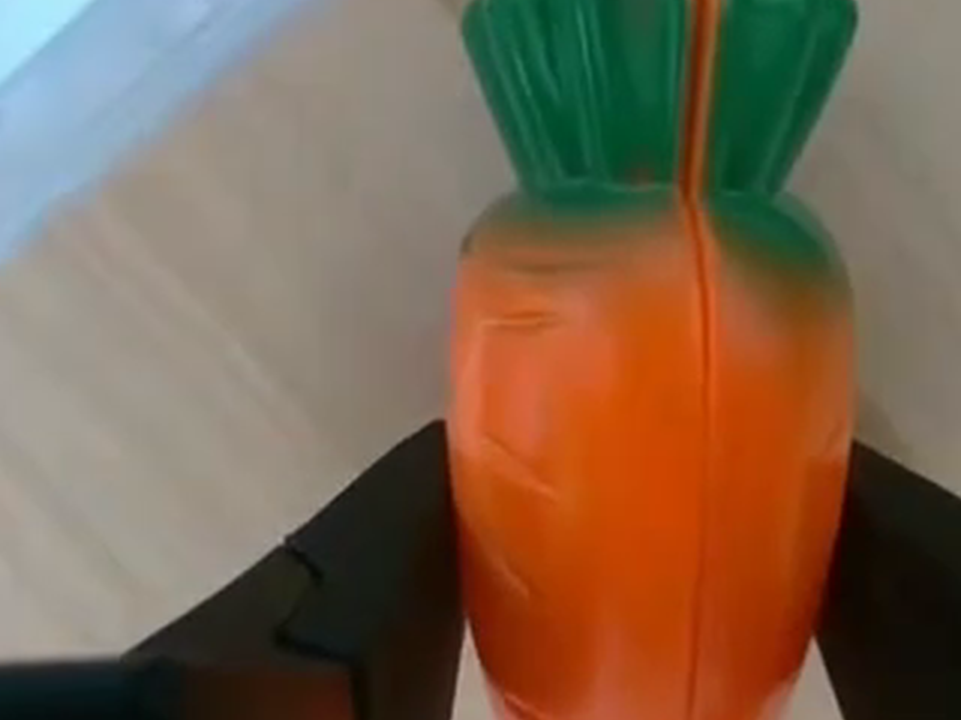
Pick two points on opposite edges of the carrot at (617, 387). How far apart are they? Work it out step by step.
True span ≈ 3.6 cm
Edges: (451, 387), (851, 387)
Span in the image = 851 - 451 = 400 px
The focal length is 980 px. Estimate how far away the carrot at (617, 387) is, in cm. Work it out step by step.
Distance from the camera = focal length × true span / span in the image = 980 × 3.6 / 400 = 8.8 cm
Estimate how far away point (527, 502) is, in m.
0.085
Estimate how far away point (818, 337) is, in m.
0.084
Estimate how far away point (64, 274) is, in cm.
12.5
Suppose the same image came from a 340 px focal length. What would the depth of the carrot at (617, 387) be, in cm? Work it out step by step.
Distance from the camera = focal length × true span / span in the image = 340 × 3.6 / 400 = 3.1 cm
